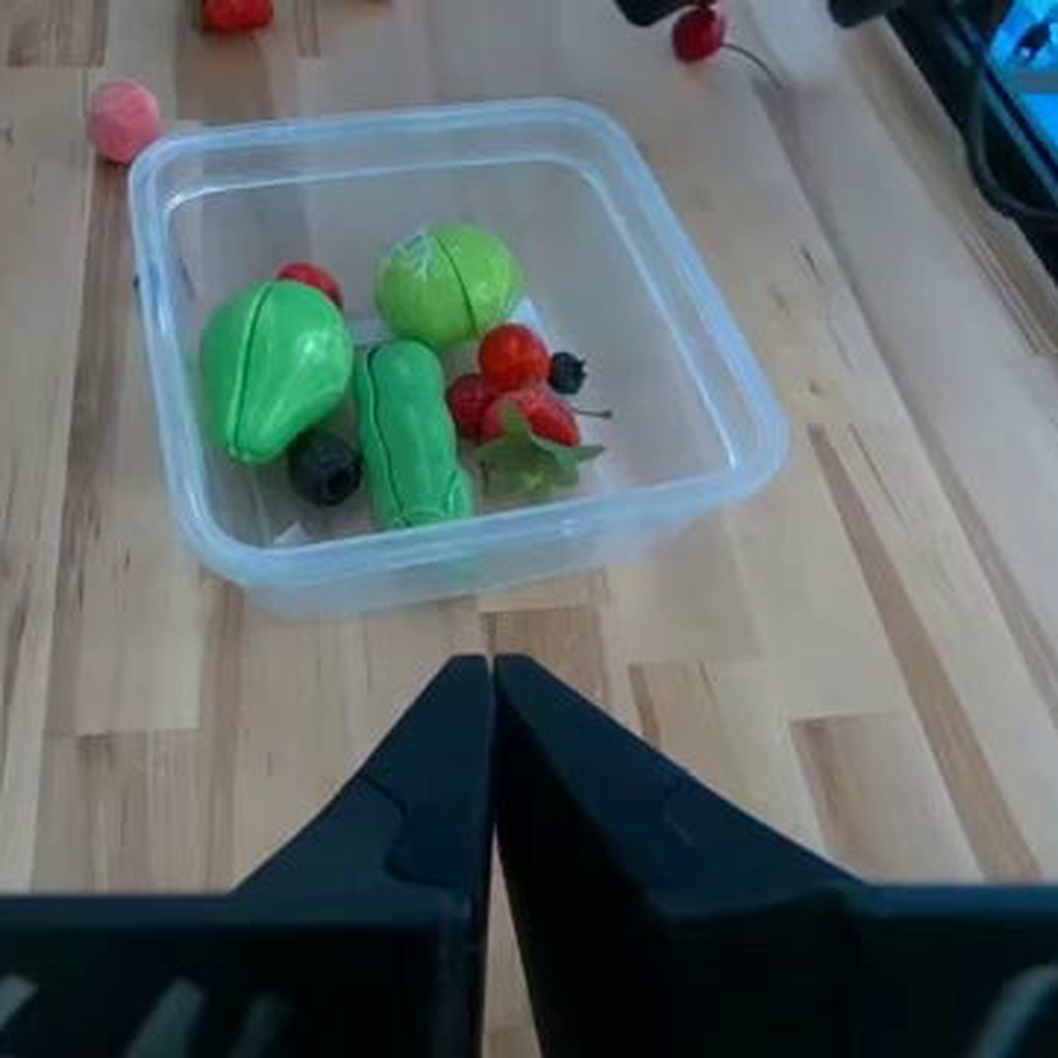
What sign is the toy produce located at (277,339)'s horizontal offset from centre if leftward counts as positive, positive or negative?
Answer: Positive.
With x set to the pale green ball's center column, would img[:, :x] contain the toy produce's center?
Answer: Yes.
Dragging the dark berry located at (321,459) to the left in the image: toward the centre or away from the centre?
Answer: Away from the centre.
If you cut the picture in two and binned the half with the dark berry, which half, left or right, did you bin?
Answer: Left.
